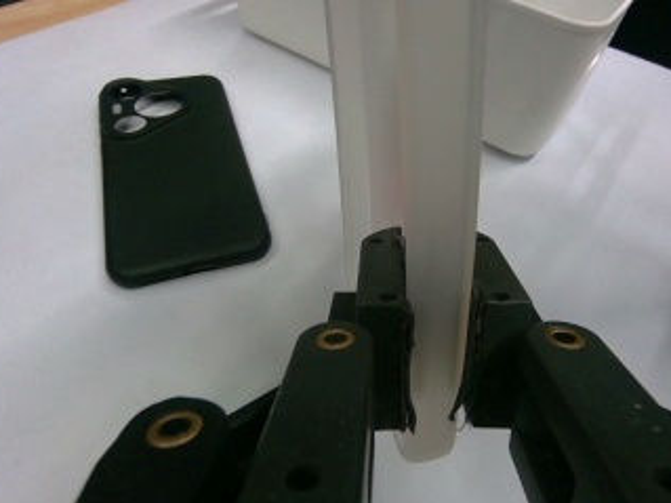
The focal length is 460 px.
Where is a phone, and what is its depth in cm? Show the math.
Location: (186, 226)
Edges: (104, 188), (245, 156)
Size in the image = sqrt((245 - 104)**2 + (188 - 156)**2) = 145 px
Actual size ~ 7.5 cm
Distance = focal length * actual size / size in the image = 460 * 7.5 / 145 = 23.8 cm
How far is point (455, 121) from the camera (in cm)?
6.3
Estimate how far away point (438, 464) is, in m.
0.180
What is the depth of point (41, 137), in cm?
27.1
